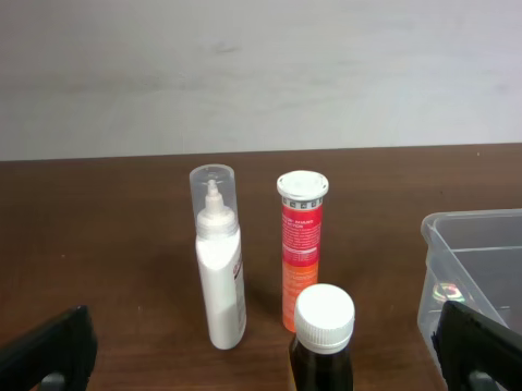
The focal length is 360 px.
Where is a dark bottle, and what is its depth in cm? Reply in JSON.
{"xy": [325, 309], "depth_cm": 17.5}
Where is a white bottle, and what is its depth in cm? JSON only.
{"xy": [218, 240], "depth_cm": 24.3}
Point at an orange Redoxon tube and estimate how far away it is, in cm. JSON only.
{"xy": [303, 185], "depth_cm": 23.5}
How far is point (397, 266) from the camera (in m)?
0.364
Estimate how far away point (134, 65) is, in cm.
55.1
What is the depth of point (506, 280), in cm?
29.2
